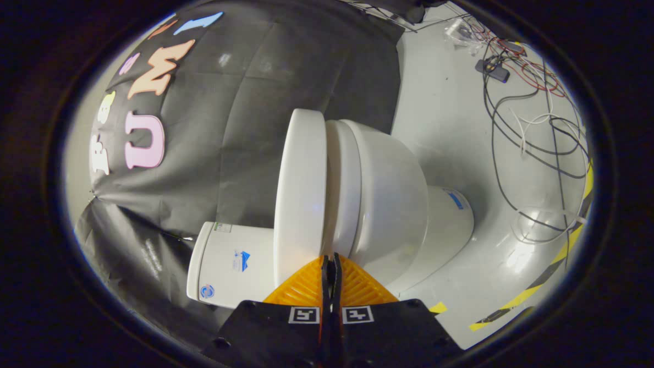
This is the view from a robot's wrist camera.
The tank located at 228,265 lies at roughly 38 centimeters from the camera.
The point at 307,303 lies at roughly 8 centimeters from the camera.
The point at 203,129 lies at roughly 55 centimeters from the camera.
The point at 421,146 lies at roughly 54 centimeters from the camera.
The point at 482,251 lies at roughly 26 centimeters from the camera.
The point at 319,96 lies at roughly 60 centimeters from the camera.
